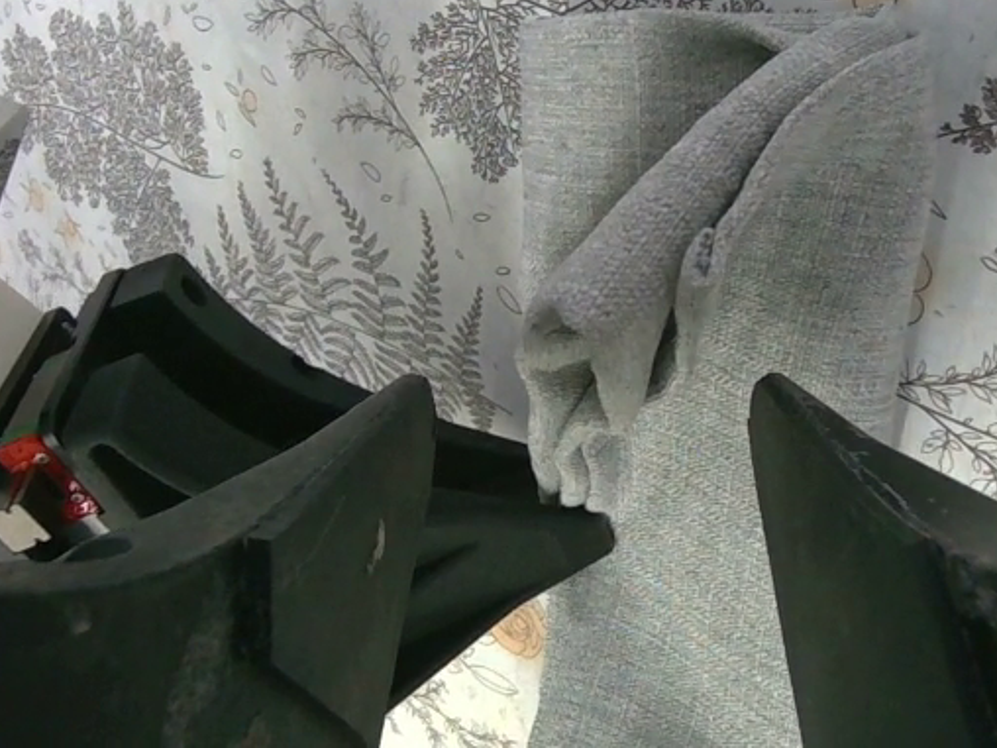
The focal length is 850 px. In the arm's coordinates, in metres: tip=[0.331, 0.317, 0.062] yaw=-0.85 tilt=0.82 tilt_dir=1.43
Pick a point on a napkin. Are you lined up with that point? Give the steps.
Napkin: at (736, 199)
Where the gripper would land if lowered vertically: (636, 364)
Offset right in the picture ~ 0.018 m
Offset up in the picture ~ 0.032 m
Picture right, in the arm's axes = (cos(yaw), sin(yaw)) = (cos(-0.85), sin(-0.85)) = (0.660, -0.751)
Picture up, in the arm's axes = (-sin(yaw), cos(yaw)) = (0.751, 0.660)
Move = offset right * picture right + offset up * picture up = 0.018 * (0.660, -0.751) + 0.032 * (0.751, 0.660) = (0.036, 0.008) m
New position = tip + move = (0.331, 0.317) + (0.036, 0.008) = (0.367, 0.325) m
Length of the move = sqrt(0.036**2 + 0.008**2) = 0.037 m
Lined up (within 0.02 m)? 0.037 >= 0.02, so no
